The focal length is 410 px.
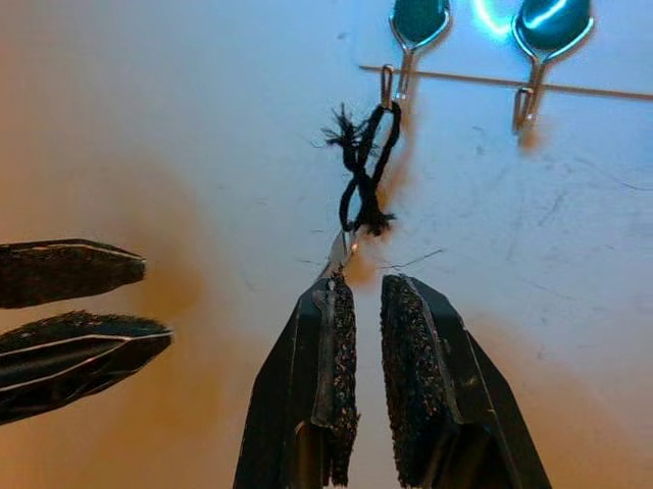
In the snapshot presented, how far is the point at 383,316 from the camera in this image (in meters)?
0.106

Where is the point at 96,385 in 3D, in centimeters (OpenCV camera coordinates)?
(-7.2, 4.6, 12.8)

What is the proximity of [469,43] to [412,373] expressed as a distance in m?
0.113

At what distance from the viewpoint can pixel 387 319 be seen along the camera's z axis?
0.101 metres

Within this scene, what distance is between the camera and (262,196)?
7.23 inches

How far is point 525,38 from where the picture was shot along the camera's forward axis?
0.127 meters

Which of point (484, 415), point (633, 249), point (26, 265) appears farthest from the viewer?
point (26, 265)

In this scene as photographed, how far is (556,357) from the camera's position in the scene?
0.433 ft

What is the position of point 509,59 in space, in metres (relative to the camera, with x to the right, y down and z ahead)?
(0.058, -0.058, 0.131)

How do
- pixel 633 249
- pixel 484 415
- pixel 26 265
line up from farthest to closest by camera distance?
pixel 26 265, pixel 633 249, pixel 484 415

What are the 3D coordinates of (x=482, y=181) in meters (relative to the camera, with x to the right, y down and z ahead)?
(0.053, -0.020, 0.140)

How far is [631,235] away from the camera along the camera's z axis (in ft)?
0.404

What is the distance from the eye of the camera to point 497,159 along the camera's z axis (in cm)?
13.7

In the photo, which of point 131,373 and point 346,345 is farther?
point 131,373

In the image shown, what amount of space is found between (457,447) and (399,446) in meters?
0.016

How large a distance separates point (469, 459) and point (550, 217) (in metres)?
0.092

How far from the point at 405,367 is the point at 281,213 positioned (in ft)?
0.367

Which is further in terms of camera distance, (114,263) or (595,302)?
(114,263)

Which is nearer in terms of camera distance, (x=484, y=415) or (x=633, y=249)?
(x=484, y=415)

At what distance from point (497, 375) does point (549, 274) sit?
72 millimetres

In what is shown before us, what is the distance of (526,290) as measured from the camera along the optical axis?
0.136 meters

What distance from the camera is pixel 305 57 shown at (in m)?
0.168
